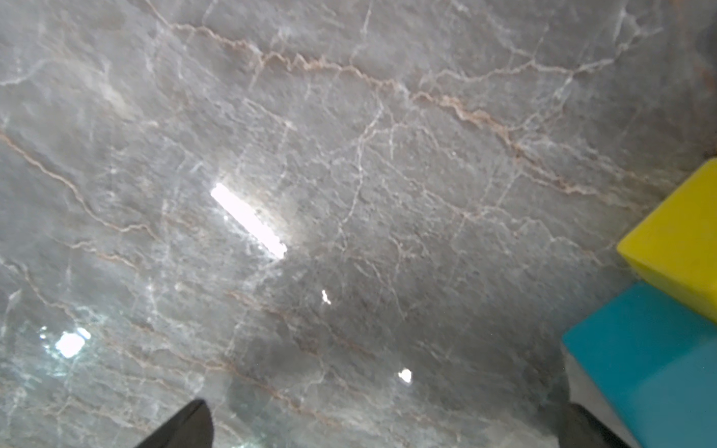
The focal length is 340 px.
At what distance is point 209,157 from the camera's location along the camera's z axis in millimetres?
96

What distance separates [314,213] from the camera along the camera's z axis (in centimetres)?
9.4

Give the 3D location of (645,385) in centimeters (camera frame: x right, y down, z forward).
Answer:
(5.7, 3.0, 6.4)

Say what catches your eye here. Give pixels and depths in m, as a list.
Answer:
- teal bar [696, 408]: 0.062 m

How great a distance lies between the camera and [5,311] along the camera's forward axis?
0.373 feet

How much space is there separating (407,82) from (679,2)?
0.206 ft

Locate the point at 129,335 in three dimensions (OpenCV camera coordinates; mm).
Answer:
(-69, 32, 109)

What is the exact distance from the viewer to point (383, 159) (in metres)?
0.089

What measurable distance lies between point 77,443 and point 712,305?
0.580ft

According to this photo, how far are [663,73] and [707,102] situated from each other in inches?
0.48

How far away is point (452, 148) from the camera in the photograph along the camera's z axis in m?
0.086

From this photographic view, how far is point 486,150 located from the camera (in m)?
0.085

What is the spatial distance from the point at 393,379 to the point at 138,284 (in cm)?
7.9

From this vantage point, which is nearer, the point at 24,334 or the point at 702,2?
the point at 702,2

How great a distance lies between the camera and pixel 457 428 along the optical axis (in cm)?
9.9

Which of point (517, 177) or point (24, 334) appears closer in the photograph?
point (517, 177)

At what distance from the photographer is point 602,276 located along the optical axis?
3.38 inches
